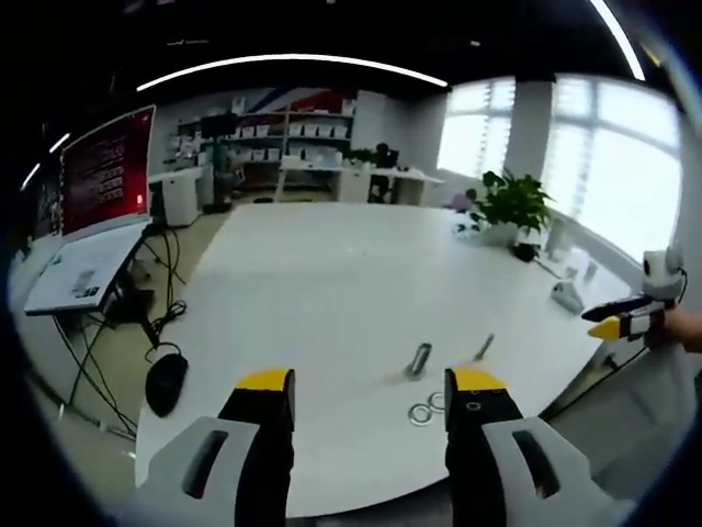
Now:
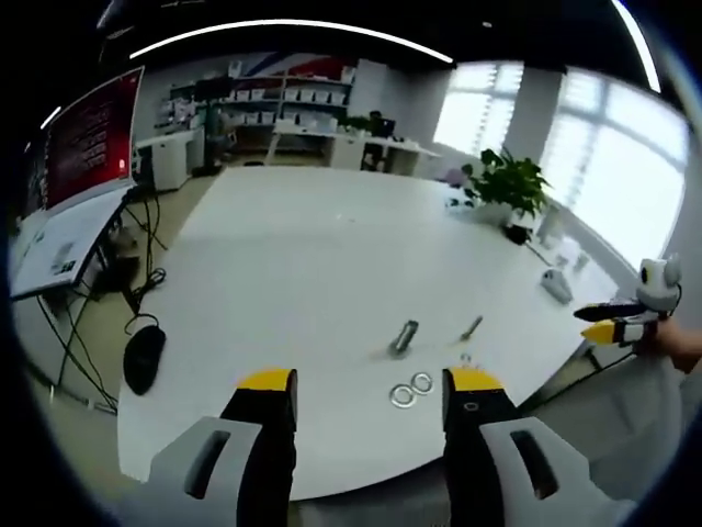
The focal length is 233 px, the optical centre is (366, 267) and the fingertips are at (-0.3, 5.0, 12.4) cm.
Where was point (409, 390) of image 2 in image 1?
[426, 409]
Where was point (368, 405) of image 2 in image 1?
[385, 425]
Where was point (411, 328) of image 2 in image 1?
[425, 351]
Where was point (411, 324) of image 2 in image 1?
[425, 346]
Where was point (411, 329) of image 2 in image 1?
[425, 352]
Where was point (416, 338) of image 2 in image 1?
[430, 360]
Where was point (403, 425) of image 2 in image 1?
[418, 442]
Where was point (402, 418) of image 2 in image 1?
[417, 436]
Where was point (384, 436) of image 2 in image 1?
[401, 453]
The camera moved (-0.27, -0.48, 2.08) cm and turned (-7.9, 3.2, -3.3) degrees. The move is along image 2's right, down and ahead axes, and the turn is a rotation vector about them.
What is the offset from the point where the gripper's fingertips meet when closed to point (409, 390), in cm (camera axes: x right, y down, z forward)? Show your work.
Same point in image 1: (426, 409)
Lens distortion: too large to triangulate
Estimated depth ≈ 28.7 cm
Right of the camera ≈ 5.9 cm
Down from the camera ≈ 17.0 cm
Offset = (right, down, depth) − fingertips = (5.9, 17.0, 28.7) − (-0.3, 5.0, 12.4) = (6.2, 12.0, 16.3) cm
Between the fingers? no
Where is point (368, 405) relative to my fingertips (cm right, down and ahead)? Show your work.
Same point in image 1: (385, 425)
Lens distortion: too large to triangulate
Estimated depth ≈ 26.1 cm
Right of the camera ≈ 0.2 cm
Down from the camera ≈ 17.7 cm
Offset = (right, down, depth) − fingertips = (0.2, 17.7, 26.1) − (-0.3, 5.0, 12.4) = (0.5, 12.7, 13.7) cm
Between the fingers? no
